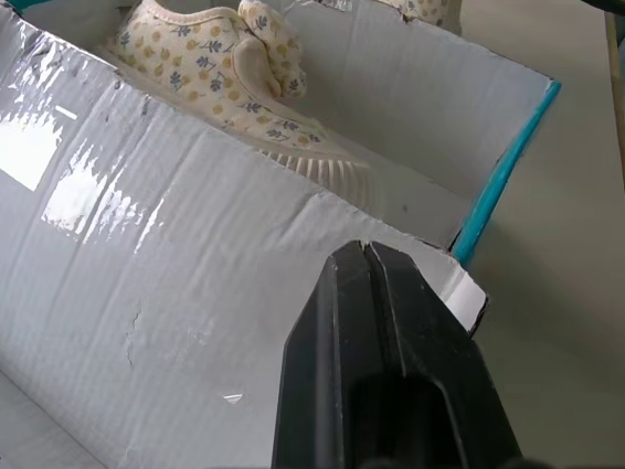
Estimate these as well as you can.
[request] From the camera's point of view, is the spot at pixel (23, 430) more than 30 centimetres away? Yes or no?
[reply] No
[request] From the camera, how far is the spot at pixel (22, 128) in cm?
[reply] Close to 15.6 centimetres.
[request] Tell which is farther away: the spot at pixel (274, 7) or the spot at pixel (154, 223).
[reply] The spot at pixel (274, 7), I'd say.
[request] The spot at pixel (22, 128) to the spot at pixel (379, 128), how far in cm?
[reply] I get 17.9 centimetres.
[request] What's the length of the vector from the spot at pixel (207, 236) to the spot at pixel (432, 255) in cm?
[reply] My estimate is 6.6 centimetres.
